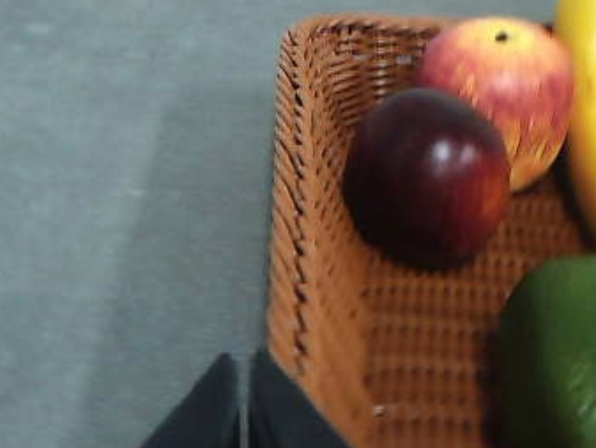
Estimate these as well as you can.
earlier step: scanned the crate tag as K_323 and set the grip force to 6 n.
Determine whether pixel (x=328, y=270) or pixel (x=389, y=200) is closer to the camera.
pixel (x=328, y=270)
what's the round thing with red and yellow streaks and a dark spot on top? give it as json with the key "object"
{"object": "apple"}
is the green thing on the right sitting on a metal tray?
no, it's in a woven wicker basket, not on a metal tray.
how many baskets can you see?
just one
Of the wicker basket near (x=324, y=291) and the dark red-purple fruit near (x=425, y=179), which lies nearer to the camera?
wicker basket
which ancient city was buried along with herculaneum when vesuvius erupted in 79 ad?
pompeii was buried in that eruption too.
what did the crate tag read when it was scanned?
the crate tag read K_323.
Are the camera and the red-yellow apple near (x=503, y=87) less than 80 centimetres apart? (yes/no)
yes
